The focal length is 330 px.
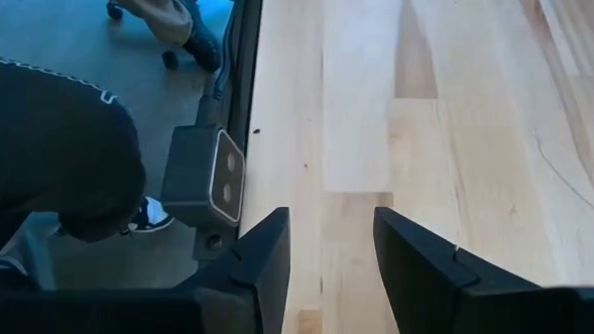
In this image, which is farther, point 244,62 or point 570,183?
point 244,62

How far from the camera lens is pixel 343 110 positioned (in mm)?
229

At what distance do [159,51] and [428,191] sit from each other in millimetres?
1414

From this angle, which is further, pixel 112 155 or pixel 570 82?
pixel 112 155

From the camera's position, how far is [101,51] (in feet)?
4.55

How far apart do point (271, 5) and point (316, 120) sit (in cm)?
11.9

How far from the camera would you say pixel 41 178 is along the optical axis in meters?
0.54

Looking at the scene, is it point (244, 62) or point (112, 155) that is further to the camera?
point (112, 155)

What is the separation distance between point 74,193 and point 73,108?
16.0 centimetres

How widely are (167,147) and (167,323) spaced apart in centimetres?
123.5

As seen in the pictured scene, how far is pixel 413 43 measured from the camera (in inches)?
9.73

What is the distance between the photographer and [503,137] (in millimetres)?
211

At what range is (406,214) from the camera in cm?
19.8

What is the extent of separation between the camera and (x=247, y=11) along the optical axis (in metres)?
0.27

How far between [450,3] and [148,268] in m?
1.04

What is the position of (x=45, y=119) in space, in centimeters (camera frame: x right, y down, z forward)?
(-38.8, -7.3, 51.2)

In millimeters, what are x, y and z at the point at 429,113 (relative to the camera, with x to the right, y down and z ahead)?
(92, -37, 223)

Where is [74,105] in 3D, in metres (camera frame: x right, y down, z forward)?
(-0.361, -0.100, 0.536)

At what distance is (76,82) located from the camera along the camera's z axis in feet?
1.79

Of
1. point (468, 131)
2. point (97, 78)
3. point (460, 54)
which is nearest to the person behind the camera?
point (468, 131)

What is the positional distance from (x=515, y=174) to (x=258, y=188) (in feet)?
0.54

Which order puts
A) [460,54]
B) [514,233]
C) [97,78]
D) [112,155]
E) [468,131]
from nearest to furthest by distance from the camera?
[514,233] → [468,131] → [460,54] → [112,155] → [97,78]

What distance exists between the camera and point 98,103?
56.7 cm
